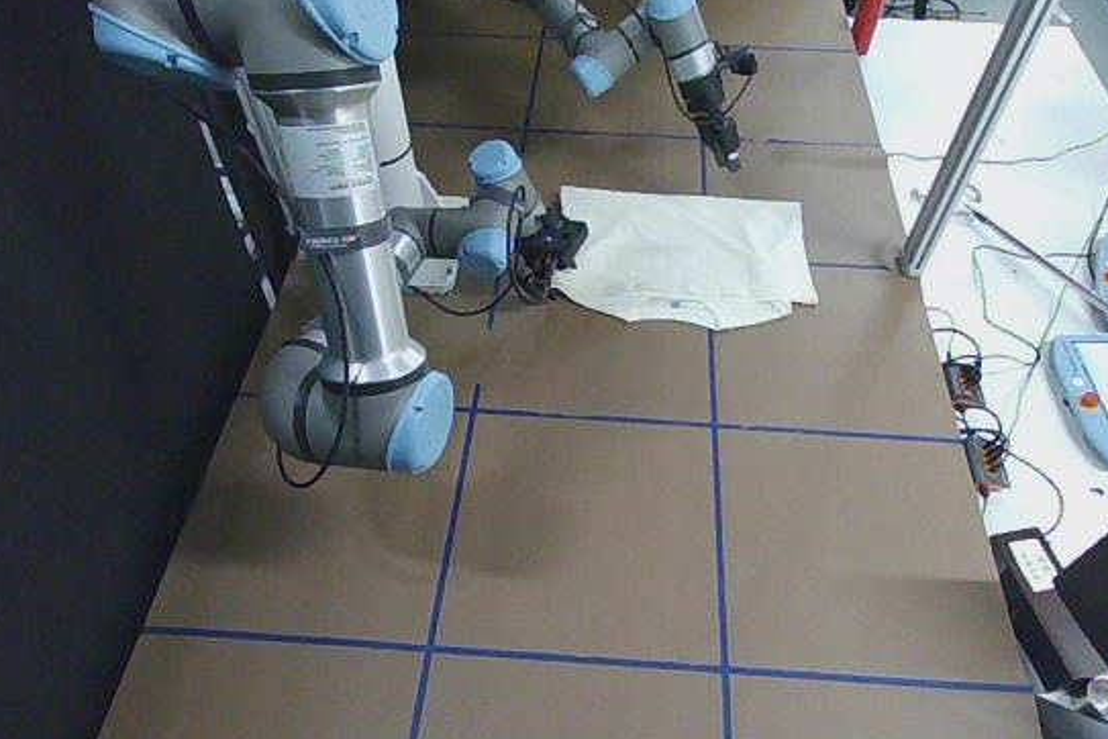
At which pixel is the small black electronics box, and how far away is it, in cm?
(962, 378), 138.0 cm
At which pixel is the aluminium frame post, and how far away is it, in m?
(980, 127), 1.174 m
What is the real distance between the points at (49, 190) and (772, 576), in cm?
102.8
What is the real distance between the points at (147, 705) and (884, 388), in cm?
120.0
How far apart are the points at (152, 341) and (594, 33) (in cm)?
92.3
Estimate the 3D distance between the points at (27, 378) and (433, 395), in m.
0.461
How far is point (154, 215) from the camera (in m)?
1.058
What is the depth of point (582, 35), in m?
1.376
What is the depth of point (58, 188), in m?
0.864
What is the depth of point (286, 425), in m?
0.827
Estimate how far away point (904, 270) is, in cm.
142.2
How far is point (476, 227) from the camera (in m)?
1.080
